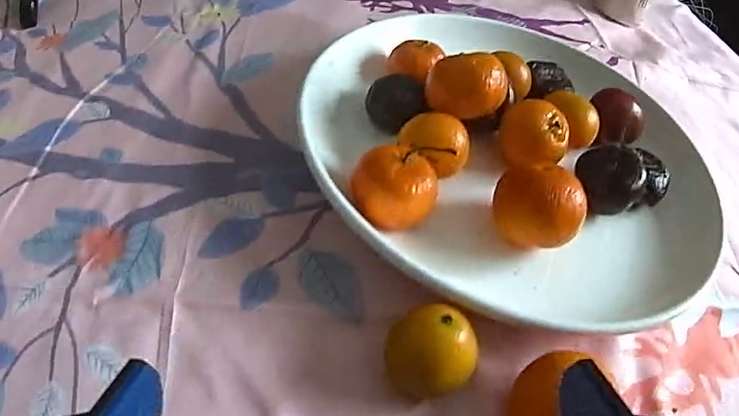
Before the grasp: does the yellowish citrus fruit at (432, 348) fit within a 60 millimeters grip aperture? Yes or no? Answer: yes
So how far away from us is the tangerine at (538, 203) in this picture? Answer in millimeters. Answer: Roughly 231 millimeters.
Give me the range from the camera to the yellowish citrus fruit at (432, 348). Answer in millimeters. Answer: That's 187 millimeters.
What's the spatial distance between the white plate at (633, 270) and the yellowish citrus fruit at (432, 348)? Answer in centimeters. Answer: Straight line: 14.0 centimeters.
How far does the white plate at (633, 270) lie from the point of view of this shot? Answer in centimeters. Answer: Somewhere near 25.6 centimeters.
